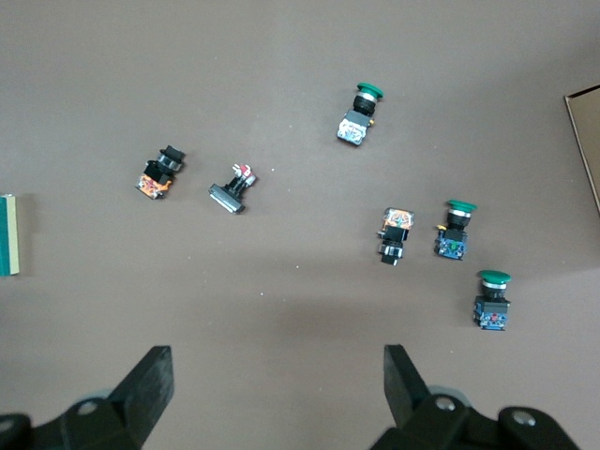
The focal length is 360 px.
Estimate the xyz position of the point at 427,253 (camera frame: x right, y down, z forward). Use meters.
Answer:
(0.179, 0.039, 0.519)

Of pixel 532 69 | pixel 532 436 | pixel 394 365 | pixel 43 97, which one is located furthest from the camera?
pixel 43 97

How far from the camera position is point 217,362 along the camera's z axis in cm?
55.3

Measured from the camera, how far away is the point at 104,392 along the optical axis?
57.0cm

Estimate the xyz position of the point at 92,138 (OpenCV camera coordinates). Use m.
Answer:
(-0.315, -0.132, 0.540)

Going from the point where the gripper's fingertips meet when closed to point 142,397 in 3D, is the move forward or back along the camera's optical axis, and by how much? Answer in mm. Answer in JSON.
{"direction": "back", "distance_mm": 41}

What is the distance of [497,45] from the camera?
0.49 metres

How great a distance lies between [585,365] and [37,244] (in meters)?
0.84

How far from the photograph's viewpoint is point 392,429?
0.09 m

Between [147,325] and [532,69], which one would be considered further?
[147,325]

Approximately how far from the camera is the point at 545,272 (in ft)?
1.67

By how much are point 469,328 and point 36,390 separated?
0.68 metres

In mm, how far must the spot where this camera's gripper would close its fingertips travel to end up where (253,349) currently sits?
409

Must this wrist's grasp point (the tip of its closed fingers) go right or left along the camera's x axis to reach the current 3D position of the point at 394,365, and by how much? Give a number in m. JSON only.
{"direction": "right", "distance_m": 0.045}

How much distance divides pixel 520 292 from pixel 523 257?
50 mm

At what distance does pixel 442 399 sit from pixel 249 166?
0.46 m

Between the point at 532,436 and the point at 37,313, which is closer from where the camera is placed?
the point at 532,436

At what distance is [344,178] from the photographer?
51.9 cm

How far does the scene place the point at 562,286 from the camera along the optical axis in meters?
0.51

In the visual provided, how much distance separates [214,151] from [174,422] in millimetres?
426

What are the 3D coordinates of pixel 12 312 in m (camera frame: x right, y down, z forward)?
(-0.460, 0.137, 0.570)

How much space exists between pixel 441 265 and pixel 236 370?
34.3 centimetres

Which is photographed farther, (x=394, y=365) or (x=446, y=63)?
(x=446, y=63)

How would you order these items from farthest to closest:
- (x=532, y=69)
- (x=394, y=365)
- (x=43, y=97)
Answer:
(x=43, y=97) → (x=532, y=69) → (x=394, y=365)

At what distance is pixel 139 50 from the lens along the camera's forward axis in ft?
1.72

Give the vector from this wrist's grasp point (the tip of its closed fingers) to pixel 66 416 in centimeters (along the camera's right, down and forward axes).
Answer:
(-5.7, -0.5, -6.1)

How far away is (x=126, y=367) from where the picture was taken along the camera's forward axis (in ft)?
1.85
